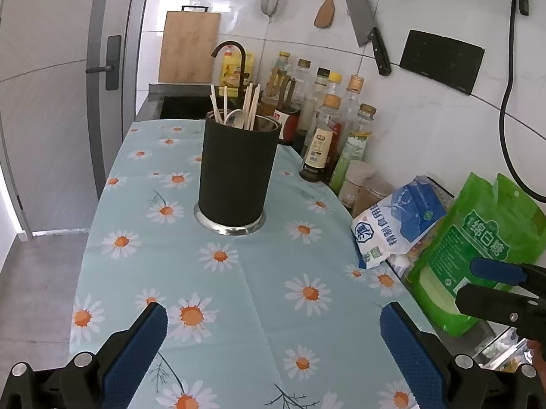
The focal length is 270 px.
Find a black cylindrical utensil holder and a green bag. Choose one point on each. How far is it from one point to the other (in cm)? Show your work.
Black cylindrical utensil holder: pixel (237, 156), depth ≈ 33.3 cm
Green bag: pixel (497, 222), depth ≈ 26.2 cm
Gap in the image plane ≈ 35.5 cm
Depth gap = 33.3 − 26.2 = 7.1 cm
Straight-line distance = √(gap in the image plane² + depth gap²) = √(35.5² + 7.1²) = 36.2 cm
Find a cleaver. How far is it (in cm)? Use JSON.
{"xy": [364, 22], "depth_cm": 45.6}
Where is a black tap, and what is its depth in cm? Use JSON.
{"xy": [234, 44], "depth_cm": 89.8}
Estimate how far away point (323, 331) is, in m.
0.304
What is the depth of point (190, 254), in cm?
35.7
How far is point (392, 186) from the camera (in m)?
0.474
